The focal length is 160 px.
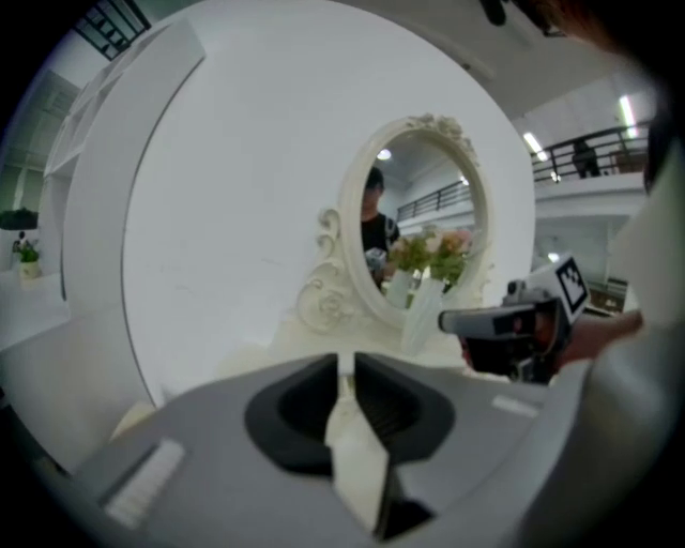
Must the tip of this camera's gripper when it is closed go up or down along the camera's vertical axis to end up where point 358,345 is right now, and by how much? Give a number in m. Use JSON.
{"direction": "down", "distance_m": 0.136}

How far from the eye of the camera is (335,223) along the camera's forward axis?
36.6cm

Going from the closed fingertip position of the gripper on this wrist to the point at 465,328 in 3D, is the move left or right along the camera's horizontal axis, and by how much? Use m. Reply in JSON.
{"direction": "right", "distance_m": 0.113}

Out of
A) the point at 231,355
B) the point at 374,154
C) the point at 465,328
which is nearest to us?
the point at 465,328

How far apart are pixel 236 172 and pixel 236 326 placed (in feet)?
1.39

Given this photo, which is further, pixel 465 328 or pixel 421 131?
pixel 421 131

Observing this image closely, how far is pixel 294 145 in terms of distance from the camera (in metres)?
0.35

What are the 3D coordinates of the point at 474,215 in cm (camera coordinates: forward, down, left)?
(47.1, -21.1, -47.7)

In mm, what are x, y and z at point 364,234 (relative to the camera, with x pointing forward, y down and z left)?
(409, -101, -56)

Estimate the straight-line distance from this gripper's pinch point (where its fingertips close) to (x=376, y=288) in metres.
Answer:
0.30

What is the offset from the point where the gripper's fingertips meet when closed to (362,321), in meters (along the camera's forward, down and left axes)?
(0.312, 0.076, -0.044)

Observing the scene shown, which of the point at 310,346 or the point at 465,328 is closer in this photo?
the point at 465,328

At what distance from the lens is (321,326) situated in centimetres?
40.1

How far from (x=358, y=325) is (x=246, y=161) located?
1.767 feet

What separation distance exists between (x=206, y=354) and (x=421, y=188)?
0.86m

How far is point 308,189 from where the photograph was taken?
371 millimetres

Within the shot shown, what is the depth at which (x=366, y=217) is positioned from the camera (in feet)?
1.33

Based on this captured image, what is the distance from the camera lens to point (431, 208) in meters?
0.45

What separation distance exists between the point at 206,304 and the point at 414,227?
2.125 feet

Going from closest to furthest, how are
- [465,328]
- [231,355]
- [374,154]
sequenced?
[465,328] → [374,154] → [231,355]

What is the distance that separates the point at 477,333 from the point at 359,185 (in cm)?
36.7

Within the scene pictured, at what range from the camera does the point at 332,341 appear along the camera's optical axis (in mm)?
405

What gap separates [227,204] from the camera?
0.35 m

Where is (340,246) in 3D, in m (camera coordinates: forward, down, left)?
(0.379, -0.064, 0.005)

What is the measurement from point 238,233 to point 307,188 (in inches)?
8.35

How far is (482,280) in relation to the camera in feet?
1.51
